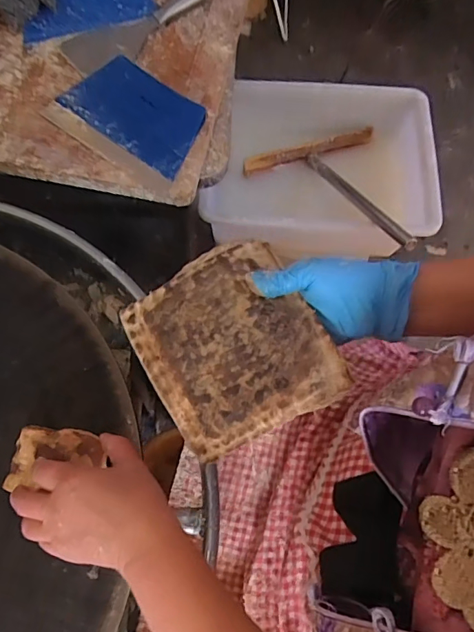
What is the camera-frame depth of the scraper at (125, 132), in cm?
56.3
